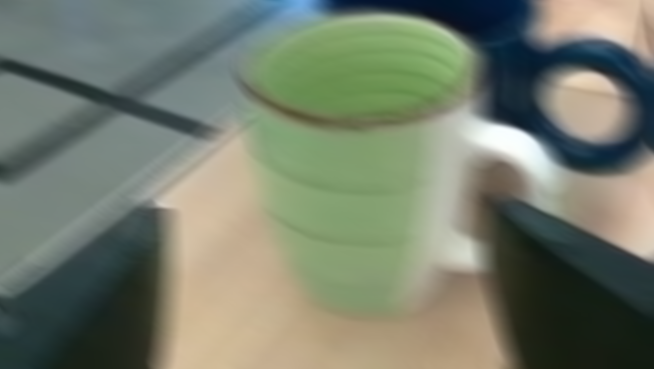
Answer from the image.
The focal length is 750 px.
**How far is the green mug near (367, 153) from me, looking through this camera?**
approx. 25.1 cm

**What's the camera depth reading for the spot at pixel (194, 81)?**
approx. 246.5 cm

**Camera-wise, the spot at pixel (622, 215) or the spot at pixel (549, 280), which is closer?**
the spot at pixel (549, 280)

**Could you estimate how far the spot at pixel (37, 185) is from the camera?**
approx. 201.7 cm

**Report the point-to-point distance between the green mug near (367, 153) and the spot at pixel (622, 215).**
approx. 24.3 cm

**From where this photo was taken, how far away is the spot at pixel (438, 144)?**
approx. 25.7 cm

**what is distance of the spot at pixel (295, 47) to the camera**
approx. 29.9 cm

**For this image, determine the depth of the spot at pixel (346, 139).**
approx. 24.9 cm

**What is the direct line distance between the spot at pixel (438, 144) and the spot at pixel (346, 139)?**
approx. 3.2 cm

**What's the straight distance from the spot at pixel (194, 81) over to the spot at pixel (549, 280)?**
approx. 244.7 cm

